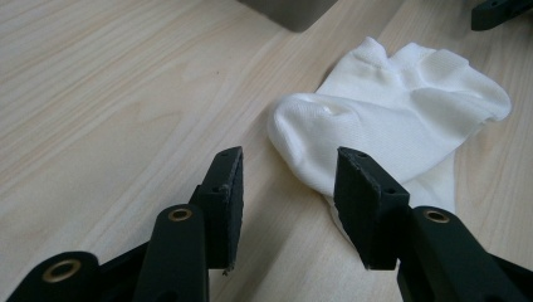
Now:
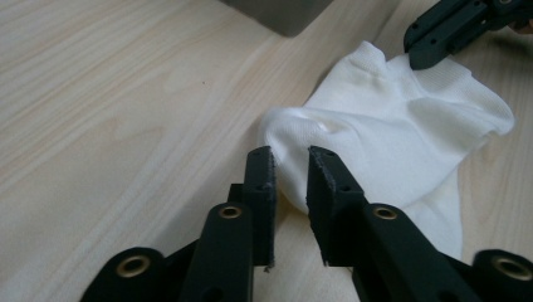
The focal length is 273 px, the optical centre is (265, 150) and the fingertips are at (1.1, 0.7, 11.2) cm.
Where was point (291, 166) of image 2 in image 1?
[297, 145]
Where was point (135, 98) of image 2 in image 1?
[156, 85]
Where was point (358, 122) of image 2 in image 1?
[361, 107]
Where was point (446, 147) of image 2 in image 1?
[446, 133]
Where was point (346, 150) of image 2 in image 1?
[347, 130]
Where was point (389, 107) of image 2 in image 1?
[392, 97]
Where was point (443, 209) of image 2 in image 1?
[438, 191]
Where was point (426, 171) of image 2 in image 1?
[424, 154]
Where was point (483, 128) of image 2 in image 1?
[481, 116]
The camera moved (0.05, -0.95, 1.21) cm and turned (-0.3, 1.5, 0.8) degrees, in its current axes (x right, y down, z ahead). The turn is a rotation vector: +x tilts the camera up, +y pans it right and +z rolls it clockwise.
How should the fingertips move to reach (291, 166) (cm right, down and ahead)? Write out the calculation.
In image 1: (297, 145)
Lens distortion: small
Corrected for the turn = (297, 145) rotated by (0.3, -1.5, -0.8) degrees = (290, 143)
Parallax in y = 143 - 166 = -23 px
Pixels from centre = 143 - 150 = -7 px
Depth = (focal length · move down - pixels from centre · move ahead) / parallax = (273 · (-0.95) - (-7) · 1.21) / (-23) = (-259.35 - (-8.47)) / (-23) = -250.88 / (-23) = 10.9 cm
Right of the camera = (x - centre x) · depth / focal length = (291 - 265) · 10.9 / 273 = 1.0 cm
Down from the camera = (y - centre y) · depth / focal length = (166 - 150) · 10.9 / 273 = 0.6 cm
Offset = (right, down, depth) - fingertips = (1.0, 0.6, 10.9) - (1.1, 0.7, 11.2) = (-0.1, -0.1, -0.3) cm
Between the fingers? yes
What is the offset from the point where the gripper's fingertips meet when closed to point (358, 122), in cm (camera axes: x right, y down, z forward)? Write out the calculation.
In image 1: (361, 107)
Lens distortion: small
Corrected for the turn = (361, 107) rotated by (0.3, -1.5, -0.8) degrees = (353, 105)
Parallax in y = 105 - 122 = -17 px
Pixels from centre = 105 - 150 = -45 px
Depth = (focal length · move down - pixels from centre · move ahead) / parallax = (273 · (-0.95) - (-45) · 1.21) / (-17) = (-259.35 - (-54.45)) / (-17) = -204.9 / (-17) = 12.1 cm
Right of the camera = (x - centre x) · depth / focal length = (358 - 265) · 12.1 / 273 = 4.1 cm
Down from the camera = (y - centre y) · depth / focal length = (122 - 150) · 12.1 / 273 = -1.2 cm
Offset = (right, down, depth) - fingertips = (4.1, -1.2, 12.1) - (1.1, 0.7, 11.2) = (3.0, -1.9, 0.9) cm
Between the fingers? maybe
